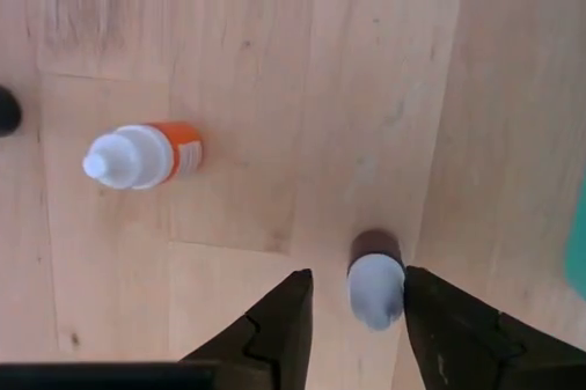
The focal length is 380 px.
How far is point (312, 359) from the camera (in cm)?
14.8
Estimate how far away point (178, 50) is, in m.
0.124
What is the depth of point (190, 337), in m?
0.147
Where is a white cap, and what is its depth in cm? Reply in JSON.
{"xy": [127, 161], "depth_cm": 9.2}
